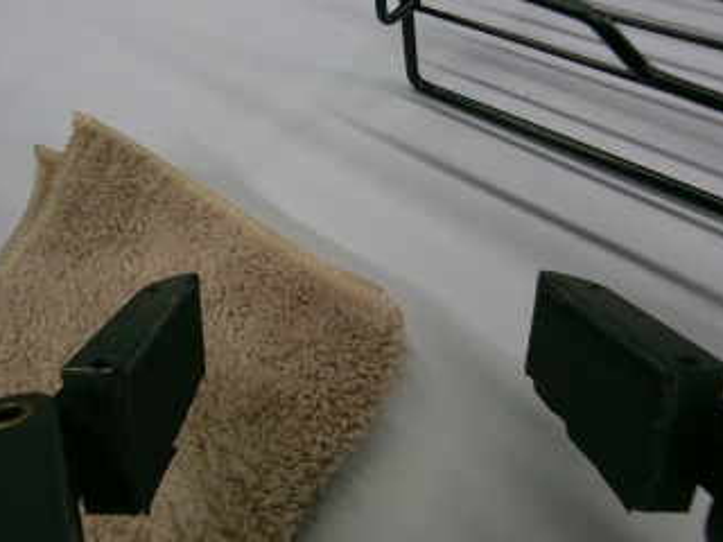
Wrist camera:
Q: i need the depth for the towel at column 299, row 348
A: About 10.5 cm.
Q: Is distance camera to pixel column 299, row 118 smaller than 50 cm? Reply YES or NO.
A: YES.
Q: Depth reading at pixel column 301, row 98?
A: About 18.9 cm.
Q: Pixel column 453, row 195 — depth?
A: About 15.7 cm.
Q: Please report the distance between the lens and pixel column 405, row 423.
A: About 12.4 cm.
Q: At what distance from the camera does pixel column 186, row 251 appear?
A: About 13.2 cm.
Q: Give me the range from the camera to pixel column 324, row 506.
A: About 11.7 cm.
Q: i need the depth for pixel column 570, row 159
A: About 15.7 cm.
